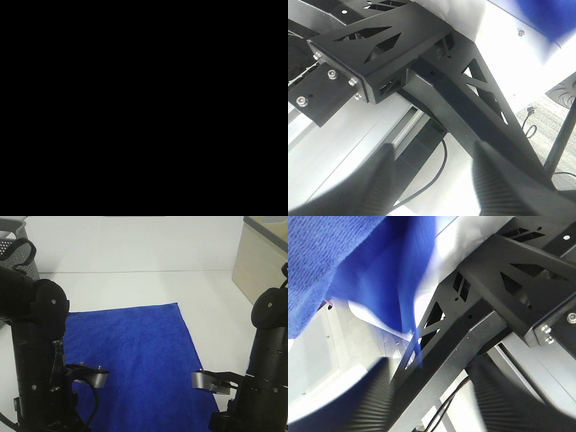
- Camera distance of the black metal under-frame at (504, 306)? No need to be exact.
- 26 centimeters
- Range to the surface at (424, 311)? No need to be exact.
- 46 centimeters
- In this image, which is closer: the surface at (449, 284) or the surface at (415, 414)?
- The surface at (415, 414)
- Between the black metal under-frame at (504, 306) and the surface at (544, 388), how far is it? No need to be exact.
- 14 centimeters
